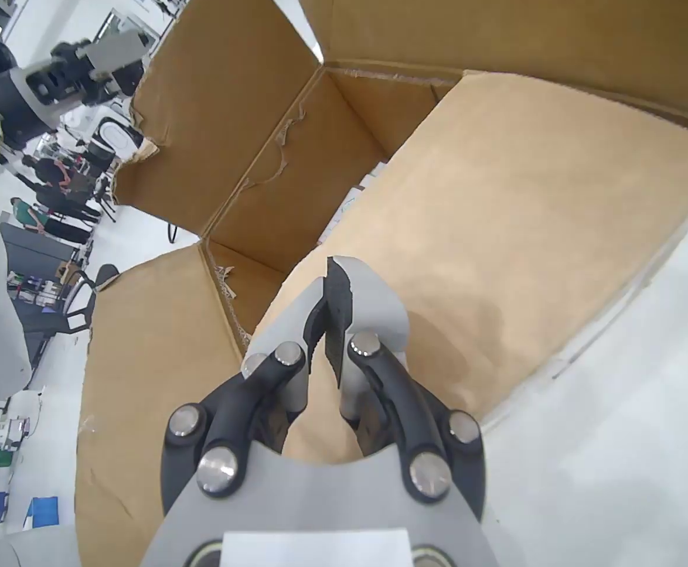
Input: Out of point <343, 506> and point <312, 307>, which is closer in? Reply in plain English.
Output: Between point <343, 506> and point <312, 307>, the lens is nearest to point <343, 506>.
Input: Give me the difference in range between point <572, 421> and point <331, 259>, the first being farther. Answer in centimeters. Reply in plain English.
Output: From the camera, point <572, 421> is more distant than point <331, 259> by 8.9 centimetres.
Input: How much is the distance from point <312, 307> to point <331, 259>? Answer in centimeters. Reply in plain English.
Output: The straight-line distance between point <312, 307> and point <331, 259> is 2.3 centimetres.
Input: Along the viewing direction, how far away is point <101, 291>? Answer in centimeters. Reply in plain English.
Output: From where the picture was taken, point <101, 291> is about 27.4 centimetres away.
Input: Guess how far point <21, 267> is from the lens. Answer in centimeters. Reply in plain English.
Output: Looking through the camera, point <21, 267> is about 344.4 centimetres away.
